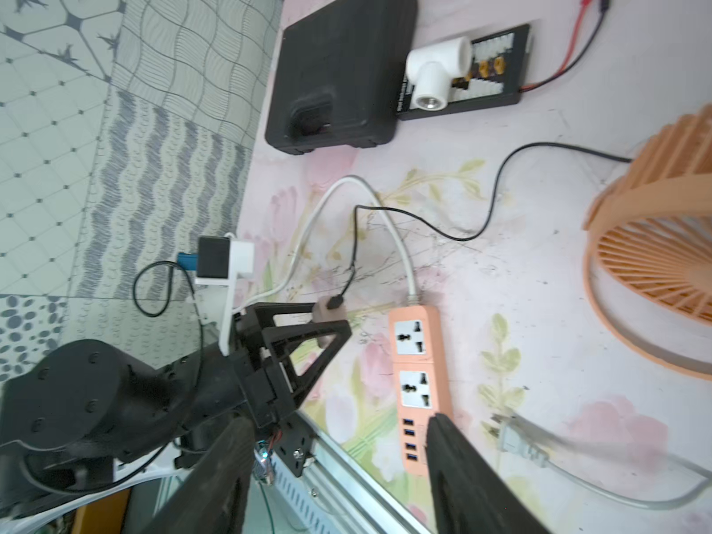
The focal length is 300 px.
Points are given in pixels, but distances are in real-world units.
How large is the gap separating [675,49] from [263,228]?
0.559 metres

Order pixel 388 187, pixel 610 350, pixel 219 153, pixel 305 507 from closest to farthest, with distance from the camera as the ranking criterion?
pixel 610 350, pixel 388 187, pixel 305 507, pixel 219 153

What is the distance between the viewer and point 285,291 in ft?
1.712

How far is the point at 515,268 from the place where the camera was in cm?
30.6

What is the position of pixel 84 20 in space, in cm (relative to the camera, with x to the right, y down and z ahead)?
(-42.4, -35.8, 42.9)

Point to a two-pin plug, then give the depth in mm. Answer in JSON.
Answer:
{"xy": [515, 438], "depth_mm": 278}

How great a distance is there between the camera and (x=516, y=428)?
0.930ft

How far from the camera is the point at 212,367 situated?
0.799ft

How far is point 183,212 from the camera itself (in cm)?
60.5

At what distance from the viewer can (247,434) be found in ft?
0.298

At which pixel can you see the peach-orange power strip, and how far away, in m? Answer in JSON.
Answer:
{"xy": [418, 365], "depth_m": 0.325}

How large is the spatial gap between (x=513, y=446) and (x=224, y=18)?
0.802 metres

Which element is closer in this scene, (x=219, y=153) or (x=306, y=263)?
(x=306, y=263)

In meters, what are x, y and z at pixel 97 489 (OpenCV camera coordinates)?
(-0.191, 0.153, 0.210)

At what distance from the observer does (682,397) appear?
0.234 metres

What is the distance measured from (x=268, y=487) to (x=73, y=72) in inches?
27.38

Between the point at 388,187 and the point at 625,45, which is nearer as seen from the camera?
the point at 625,45

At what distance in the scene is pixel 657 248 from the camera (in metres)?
0.179

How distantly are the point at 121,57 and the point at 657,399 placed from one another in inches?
31.04
